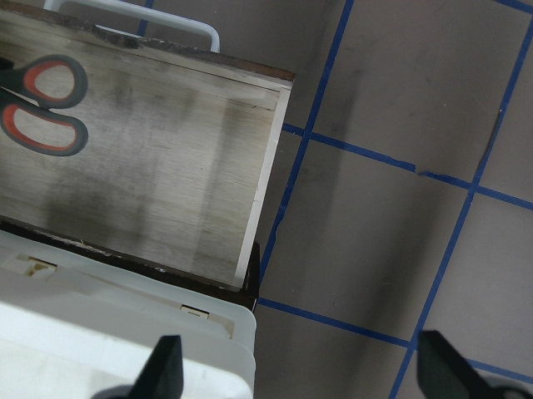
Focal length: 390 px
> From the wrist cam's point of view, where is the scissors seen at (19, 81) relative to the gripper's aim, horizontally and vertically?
0.27 meters to the left, 0.16 meters up
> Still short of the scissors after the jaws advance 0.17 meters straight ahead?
Yep
